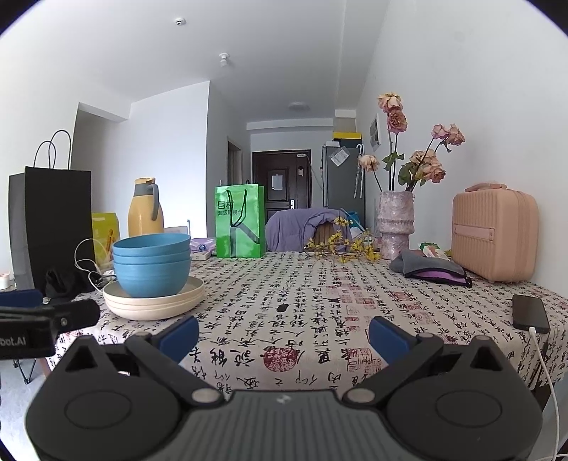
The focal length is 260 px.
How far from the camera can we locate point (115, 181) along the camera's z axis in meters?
3.139

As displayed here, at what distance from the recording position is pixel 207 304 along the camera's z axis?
46.7 cm

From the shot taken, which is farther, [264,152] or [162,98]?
[264,152]

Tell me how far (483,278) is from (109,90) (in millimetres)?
4097

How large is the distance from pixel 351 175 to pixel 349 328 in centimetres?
320.4

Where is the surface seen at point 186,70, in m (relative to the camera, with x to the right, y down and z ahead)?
(-1.170, -2.225, 2.418)

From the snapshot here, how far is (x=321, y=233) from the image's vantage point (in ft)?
5.051

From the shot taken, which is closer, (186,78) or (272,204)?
(186,78)

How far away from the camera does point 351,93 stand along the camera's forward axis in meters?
3.029

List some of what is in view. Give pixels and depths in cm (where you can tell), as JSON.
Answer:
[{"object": "vase", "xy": [396, 227], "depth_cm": 82.5}, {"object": "pink case", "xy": [493, 236], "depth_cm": 47.4}, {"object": "counter", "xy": [302, 319], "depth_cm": 39.7}, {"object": "phone", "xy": [530, 314]}]

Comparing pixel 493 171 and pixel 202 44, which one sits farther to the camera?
pixel 202 44

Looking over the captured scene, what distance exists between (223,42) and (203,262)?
2.480m

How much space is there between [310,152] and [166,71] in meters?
3.156

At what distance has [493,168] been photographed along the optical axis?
0.638 metres

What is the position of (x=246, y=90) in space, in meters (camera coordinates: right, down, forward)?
(-0.541, -2.343, 3.174)

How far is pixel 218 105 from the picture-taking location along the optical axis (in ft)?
10.464

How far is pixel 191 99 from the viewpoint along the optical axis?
9.325 feet

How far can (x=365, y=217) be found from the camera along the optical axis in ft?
10.788
